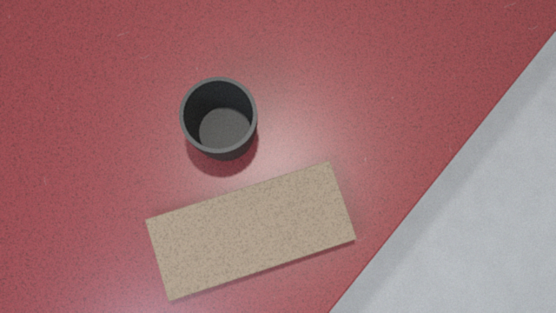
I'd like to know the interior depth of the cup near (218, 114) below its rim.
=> 0.077 m
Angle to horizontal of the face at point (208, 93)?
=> 87°
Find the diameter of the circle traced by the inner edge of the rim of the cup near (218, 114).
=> 0.063 m
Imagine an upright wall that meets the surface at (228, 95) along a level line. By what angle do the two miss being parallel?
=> 4°
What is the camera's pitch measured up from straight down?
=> 10°
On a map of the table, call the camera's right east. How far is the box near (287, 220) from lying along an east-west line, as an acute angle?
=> 18°
